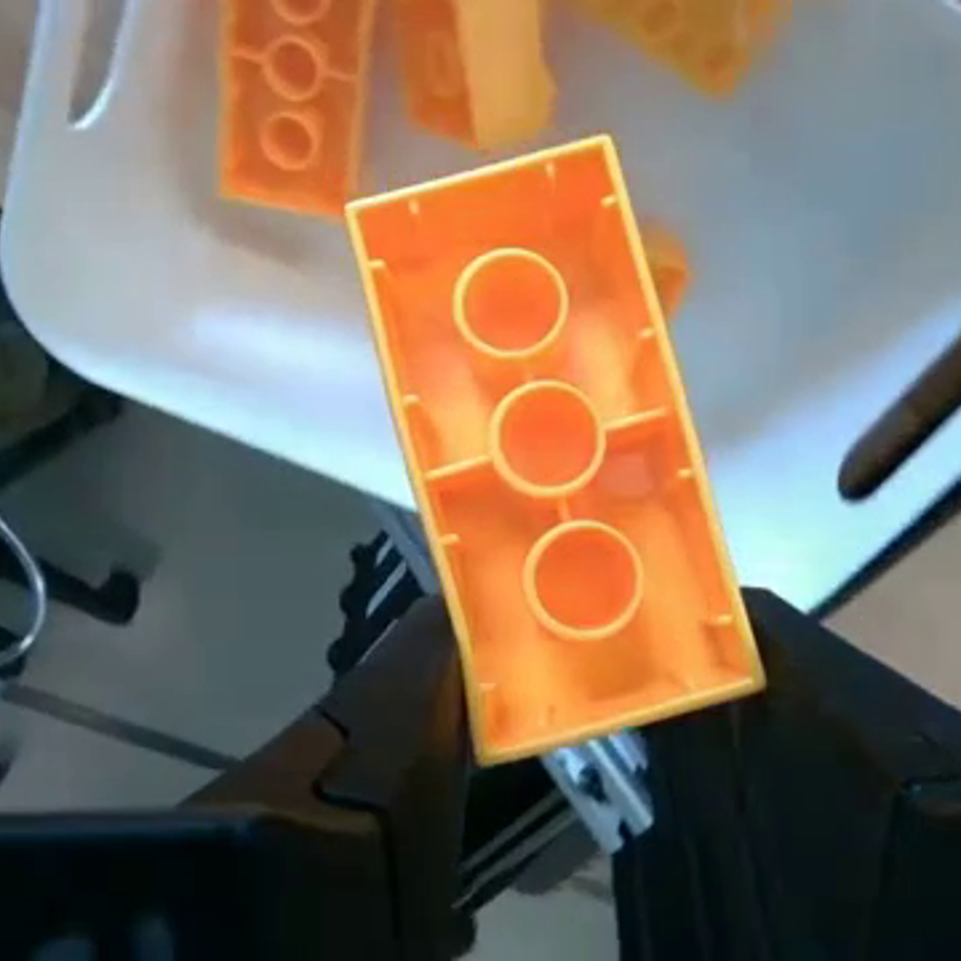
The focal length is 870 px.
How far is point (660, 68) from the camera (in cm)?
21.1
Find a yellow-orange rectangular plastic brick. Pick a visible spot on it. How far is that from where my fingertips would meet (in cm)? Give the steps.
Where the fingertips would meet: pixel (592, 631), depth ≈ 10.9 cm
Yellow-orange rectangular plastic brick: pixel (513, 305), depth ≈ 9.8 cm
Ahead = object depth - fingertip depth = 9.8 - 10.9 = -1.1 cm
Right of the fingertips ≈ -1.0 cm
Down from the fingertips ≈ -3.9 cm
Straight-line distance = sqrt(ahead^2 + right^2 + down^2) = sqrt((-1.1)^2 + (-1.0)^2 + (-3.9)^2) = 4.2 cm
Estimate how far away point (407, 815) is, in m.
0.07
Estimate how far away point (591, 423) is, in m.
0.09
